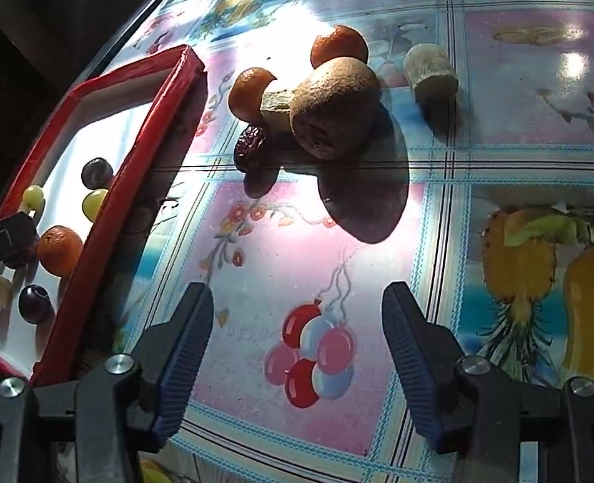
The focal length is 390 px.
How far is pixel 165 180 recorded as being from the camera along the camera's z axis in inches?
10.18

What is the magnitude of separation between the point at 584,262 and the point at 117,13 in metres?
1.970

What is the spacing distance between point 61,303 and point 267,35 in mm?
268

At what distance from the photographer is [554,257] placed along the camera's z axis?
13.5 centimetres

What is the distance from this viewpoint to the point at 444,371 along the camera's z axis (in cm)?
7.8

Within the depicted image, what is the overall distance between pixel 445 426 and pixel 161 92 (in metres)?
0.278

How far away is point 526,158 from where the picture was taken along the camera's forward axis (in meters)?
0.159

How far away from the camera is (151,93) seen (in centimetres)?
33.4

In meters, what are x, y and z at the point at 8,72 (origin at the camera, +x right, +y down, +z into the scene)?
(-1.397, -0.760, 1.321)

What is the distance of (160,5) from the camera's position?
19.77 inches

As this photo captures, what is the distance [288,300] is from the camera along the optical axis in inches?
6.99

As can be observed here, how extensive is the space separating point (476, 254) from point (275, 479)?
0.126m

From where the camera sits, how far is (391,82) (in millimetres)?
217

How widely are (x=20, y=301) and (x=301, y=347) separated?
206 millimetres

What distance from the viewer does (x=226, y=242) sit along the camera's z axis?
20.8 centimetres

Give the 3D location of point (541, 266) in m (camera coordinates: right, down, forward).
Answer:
(0.101, 0.013, 0.136)

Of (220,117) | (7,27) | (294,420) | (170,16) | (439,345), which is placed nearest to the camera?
(439,345)

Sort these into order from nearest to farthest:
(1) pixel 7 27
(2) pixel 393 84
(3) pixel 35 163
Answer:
(2) pixel 393 84 → (3) pixel 35 163 → (1) pixel 7 27

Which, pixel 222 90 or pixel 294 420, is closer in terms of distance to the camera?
pixel 294 420

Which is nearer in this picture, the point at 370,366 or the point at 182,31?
the point at 370,366

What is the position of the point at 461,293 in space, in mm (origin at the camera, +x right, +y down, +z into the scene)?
(67, 23, 147)

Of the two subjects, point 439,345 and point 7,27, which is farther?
point 7,27

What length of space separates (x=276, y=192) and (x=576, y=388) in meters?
0.176
